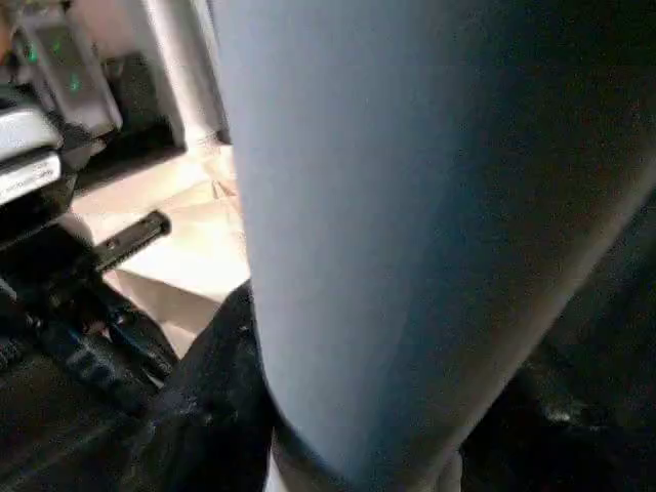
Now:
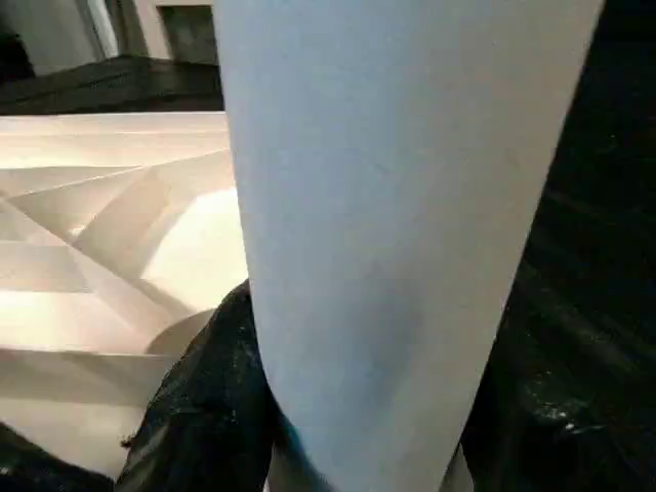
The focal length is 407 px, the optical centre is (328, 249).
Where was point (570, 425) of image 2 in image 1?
on the gripper
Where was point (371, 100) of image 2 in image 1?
out of view
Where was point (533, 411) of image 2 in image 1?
on the gripper
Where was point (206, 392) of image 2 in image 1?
on the gripper
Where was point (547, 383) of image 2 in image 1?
on the gripper
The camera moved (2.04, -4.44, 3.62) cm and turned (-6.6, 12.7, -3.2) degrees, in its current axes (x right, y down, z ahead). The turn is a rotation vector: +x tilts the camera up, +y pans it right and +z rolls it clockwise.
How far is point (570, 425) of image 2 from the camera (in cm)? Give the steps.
Same point in image 1: it moves with the camera, so can't triangulate
Depth by eye: about 5.9 cm
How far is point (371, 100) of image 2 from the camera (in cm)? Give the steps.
Same point in image 1: out of view, so can't triangulate
Depth by eye: about 4.2 cm
